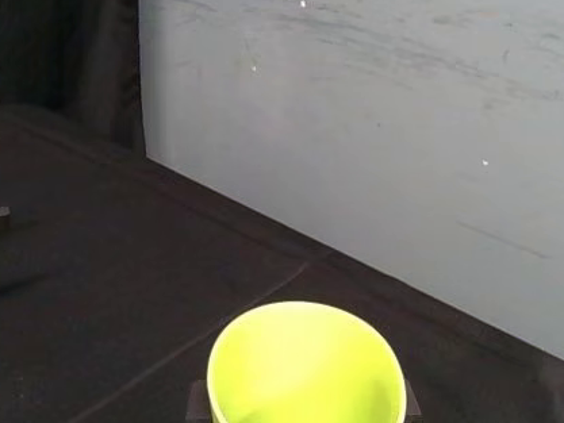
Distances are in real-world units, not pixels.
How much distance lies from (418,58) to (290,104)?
22.6cm

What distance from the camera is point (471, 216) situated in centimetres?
69.7

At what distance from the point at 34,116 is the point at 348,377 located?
719 mm

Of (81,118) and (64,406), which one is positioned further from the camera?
(81,118)

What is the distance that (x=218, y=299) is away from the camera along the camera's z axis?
1.412 ft

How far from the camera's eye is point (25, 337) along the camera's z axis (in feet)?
1.200

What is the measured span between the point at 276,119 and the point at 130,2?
0.310 meters

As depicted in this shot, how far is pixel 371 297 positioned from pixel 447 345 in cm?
7.4

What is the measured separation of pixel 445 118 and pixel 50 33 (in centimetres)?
59.7

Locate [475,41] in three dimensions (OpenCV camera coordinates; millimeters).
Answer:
(226, -199, 637)

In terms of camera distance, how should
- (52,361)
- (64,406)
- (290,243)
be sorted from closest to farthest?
(64,406), (52,361), (290,243)

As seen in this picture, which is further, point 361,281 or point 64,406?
point 361,281

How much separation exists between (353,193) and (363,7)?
0.260 meters

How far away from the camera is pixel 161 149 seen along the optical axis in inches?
43.27

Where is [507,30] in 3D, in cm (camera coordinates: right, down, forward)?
(25.2, -20.3, 61.1)

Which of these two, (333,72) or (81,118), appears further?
(81,118)

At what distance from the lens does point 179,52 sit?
3.220ft

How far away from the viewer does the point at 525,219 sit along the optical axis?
0.653m

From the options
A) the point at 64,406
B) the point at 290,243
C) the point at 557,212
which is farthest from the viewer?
the point at 557,212

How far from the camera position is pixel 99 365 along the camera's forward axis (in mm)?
351

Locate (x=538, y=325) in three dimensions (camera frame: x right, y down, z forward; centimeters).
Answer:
(32.7, 14.5, 67.9)

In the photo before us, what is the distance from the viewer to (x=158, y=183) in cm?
61.2

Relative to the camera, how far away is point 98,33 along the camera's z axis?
2.869 feet
